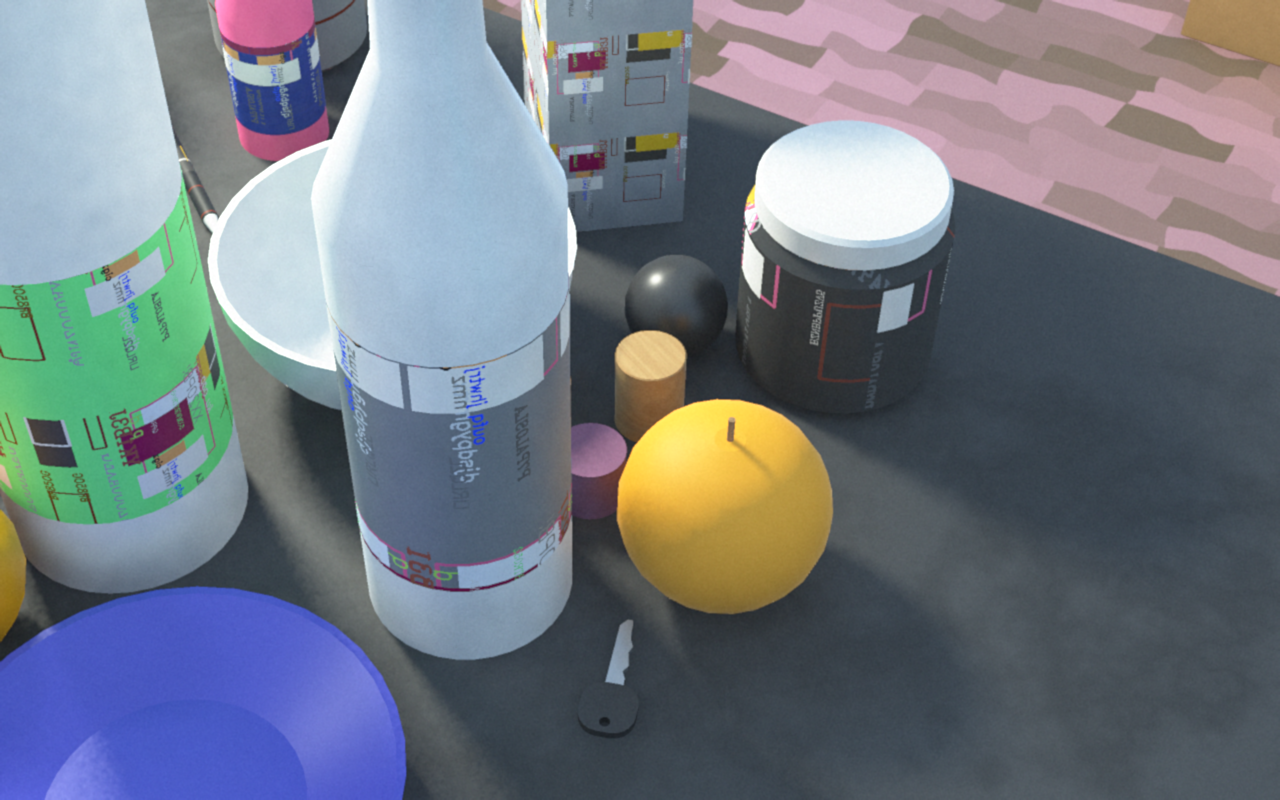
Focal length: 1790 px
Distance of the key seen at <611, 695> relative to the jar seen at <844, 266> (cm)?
18.1 centimeters
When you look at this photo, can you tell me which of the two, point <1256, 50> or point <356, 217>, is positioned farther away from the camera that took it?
point <1256, 50>
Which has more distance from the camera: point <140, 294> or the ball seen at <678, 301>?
the ball seen at <678, 301>
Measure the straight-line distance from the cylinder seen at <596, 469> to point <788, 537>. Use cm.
9.1 centimeters
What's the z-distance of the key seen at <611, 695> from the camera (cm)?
62.9 centimeters
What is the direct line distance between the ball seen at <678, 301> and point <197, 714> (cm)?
24.5 centimeters
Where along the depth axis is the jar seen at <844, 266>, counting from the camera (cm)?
66.8 centimeters
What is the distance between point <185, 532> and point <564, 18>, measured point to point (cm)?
25.2 centimeters
